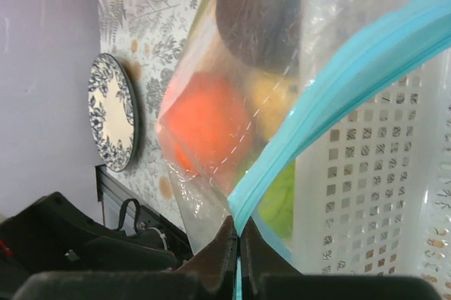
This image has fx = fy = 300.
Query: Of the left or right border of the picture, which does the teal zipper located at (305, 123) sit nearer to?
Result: right
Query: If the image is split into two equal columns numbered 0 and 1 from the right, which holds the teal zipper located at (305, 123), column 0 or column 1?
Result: column 0
